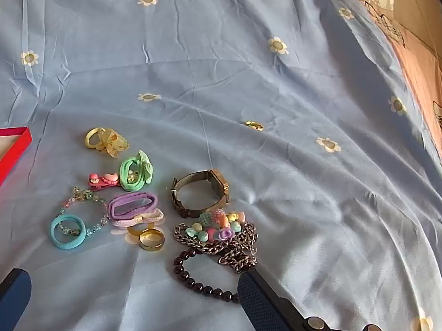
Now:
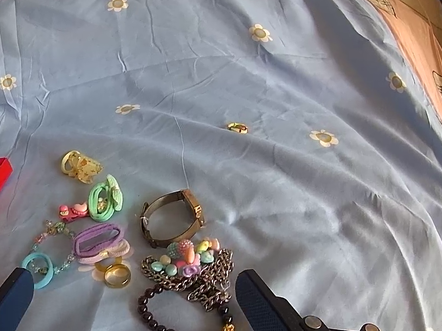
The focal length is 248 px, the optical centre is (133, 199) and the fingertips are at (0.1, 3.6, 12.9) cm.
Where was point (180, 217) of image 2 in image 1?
[206, 193]
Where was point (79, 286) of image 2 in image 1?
[113, 248]
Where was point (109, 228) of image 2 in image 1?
[143, 196]
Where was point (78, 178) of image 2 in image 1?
[107, 151]
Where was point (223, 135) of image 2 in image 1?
[243, 130]
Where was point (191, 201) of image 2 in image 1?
[219, 179]
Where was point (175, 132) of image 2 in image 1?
[197, 122]
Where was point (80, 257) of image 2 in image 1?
[115, 219]
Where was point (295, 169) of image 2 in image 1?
[305, 165]
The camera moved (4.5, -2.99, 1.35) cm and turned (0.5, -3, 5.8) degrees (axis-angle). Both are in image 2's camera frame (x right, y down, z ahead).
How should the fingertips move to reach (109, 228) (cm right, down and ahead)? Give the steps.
Same point in image 1: (143, 196)
Lens distortion: small
Corrected for the turn = (143, 196) rotated by (-0.5, 3, -5.8) degrees = (156, 196)
Shift in x = 156 - 109 = 47 px
Pixels from centre = 156 - 133 = 23 px
Depth = (focal length · move right - pixels from centre · move ahead) / shift = (248 · 4.5 - 23 · 1.35) / 47 = (1116 - 31.05) / 47 = 1084.95 / 47 = 23.1 cm
Right of the camera = (x - centre x) · depth / focal length = (109 - 133) · 23.1 / 248 = -2.2 cm
Down from the camera = (y - centre y) · depth / focal length = (228 - 199) · 23.1 / 248 = 2.7 cm
From the fingertips = (right, down, depth) - fingertips = (-2.2, 2.7, 23.1) - (0.1, 3.6, 12.9) = (-2.3, -0.9, 10.2) cm
Between the fingers? no
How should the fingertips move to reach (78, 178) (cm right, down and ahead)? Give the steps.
Same point in image 1: (107, 151)
Lens distortion: small
Corrected for the turn = (107, 151) rotated by (-0.5, 3, -5.8) degrees = (116, 156)
Shift in x = 116 - 78 = 38 px
Pixels from centre = 116 - 133 = -17 px
Depth = (focal length · move right - pixels from centre · move ahead) / shift = (248 · 4.5 - (-17) · 1.35) / 38 = (1116 - (-22.95)) / 38 = 1138.95 / 38 = 30.0 cm
Right of the camera = (x - centre x) · depth / focal length = (78 - 133) · 30.0 / 248 = -6.7 cm
Down from the camera = (y - centre y) · depth / focal length = (178 - 199) · 30.0 / 248 = -2.5 cm
From the fingertips = (right, down, depth) - fingertips = (-6.7, -2.5, 30.0) - (0.1, 3.6, 12.9) = (-6.8, -6.1, 17.1) cm
Between the fingers? no
